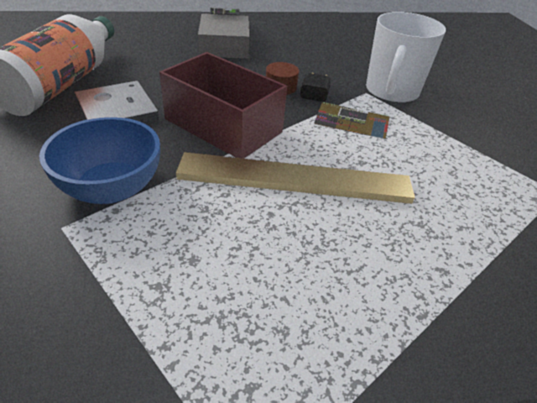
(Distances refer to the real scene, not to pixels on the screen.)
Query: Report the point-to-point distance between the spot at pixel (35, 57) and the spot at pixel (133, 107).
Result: about 11.1 cm
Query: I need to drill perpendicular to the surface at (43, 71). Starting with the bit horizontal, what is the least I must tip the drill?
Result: about 22°
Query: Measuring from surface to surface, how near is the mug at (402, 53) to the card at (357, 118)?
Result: about 2.7 cm
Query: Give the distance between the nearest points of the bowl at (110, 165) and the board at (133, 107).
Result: about 4.4 cm
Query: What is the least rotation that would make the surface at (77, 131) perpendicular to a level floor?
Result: about 6°
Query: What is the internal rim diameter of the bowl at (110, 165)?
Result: about 9.3 cm
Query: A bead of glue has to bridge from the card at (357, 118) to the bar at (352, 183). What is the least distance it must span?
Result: about 7.5 cm
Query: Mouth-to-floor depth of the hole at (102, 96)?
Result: about 0.3 cm
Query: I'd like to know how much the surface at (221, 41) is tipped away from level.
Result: about 90°
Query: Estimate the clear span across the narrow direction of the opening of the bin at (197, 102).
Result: about 6.7 cm
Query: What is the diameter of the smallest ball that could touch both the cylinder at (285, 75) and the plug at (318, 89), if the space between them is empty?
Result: about 0.7 cm
